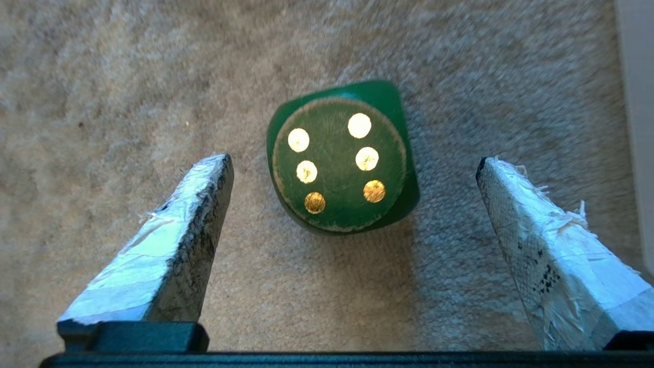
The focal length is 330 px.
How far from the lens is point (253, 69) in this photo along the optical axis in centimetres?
15.8

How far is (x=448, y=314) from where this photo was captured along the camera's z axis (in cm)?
16.5

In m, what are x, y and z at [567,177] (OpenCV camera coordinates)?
(0.103, -0.004, 0.141)

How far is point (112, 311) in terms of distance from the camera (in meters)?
0.063

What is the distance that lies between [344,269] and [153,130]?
0.126 meters

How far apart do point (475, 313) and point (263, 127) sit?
139 millimetres

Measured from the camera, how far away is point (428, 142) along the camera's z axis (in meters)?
0.149

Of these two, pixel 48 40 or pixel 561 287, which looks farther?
pixel 48 40

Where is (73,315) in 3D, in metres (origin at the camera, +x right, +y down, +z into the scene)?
(-0.049, 0.025, 0.063)

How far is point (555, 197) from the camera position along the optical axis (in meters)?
0.144

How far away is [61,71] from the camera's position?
0.589ft

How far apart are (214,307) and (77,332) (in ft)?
0.460

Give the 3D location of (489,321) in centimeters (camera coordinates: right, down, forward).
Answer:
(7.9, 6.7, 16.2)

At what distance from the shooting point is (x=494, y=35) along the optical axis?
135 millimetres

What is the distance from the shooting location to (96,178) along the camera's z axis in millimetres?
189

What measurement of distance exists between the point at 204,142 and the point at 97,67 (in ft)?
0.236

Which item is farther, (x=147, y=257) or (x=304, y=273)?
(x=304, y=273)

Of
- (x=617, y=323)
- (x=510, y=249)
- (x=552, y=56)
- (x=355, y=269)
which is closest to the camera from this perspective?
(x=617, y=323)

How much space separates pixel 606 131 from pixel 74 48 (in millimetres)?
259

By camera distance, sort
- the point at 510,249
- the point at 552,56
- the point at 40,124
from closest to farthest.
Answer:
the point at 510,249 < the point at 552,56 < the point at 40,124

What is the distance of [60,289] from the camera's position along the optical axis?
0.701ft

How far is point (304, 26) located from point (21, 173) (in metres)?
0.195
